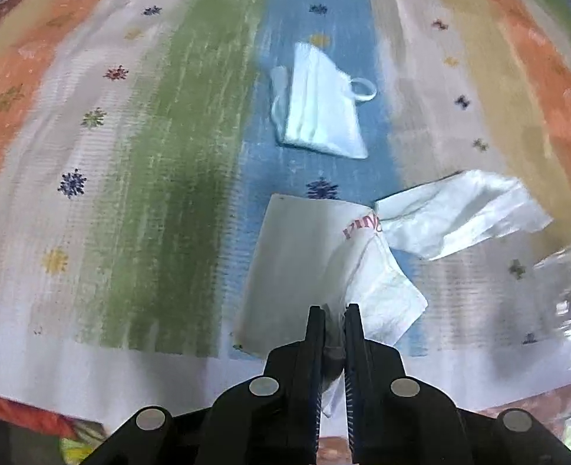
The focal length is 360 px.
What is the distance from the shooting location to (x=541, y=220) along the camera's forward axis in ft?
0.74

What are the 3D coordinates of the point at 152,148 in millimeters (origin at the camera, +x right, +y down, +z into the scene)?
(-100, -62, 254)

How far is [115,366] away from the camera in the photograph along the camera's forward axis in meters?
0.19

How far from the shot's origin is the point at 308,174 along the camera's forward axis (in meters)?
0.25

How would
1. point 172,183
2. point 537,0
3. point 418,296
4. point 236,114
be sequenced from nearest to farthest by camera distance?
point 418,296 → point 172,183 → point 236,114 → point 537,0

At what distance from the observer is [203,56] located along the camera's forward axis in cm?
29.9

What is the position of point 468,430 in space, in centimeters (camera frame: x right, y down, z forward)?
(3.6, 4.1, 5.9)

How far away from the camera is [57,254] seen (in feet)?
0.71

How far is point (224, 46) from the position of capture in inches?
12.07

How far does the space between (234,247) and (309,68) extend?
13.6cm

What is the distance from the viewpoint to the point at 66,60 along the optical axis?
293 mm

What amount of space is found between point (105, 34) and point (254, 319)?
1.150 ft

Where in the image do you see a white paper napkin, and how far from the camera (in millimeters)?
(310, 264), 141 millimeters

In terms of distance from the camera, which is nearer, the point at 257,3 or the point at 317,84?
the point at 317,84

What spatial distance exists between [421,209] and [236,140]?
0.462 ft

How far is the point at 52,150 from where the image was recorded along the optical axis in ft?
0.81

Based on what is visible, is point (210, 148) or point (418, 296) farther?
point (210, 148)

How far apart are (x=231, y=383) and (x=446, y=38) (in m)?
0.40
